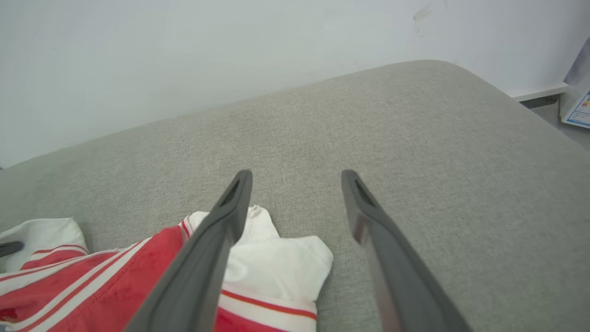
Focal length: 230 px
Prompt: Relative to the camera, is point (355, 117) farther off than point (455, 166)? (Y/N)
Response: Y.

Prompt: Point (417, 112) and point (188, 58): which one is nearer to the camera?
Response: Point (417, 112).

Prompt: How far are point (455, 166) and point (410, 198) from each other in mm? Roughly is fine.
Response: 64 mm.

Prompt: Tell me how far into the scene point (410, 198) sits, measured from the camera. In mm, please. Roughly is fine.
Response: 204 mm.

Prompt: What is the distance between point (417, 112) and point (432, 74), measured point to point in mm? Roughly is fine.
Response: 122 mm.

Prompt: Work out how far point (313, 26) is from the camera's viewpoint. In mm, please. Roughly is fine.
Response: 506 mm.

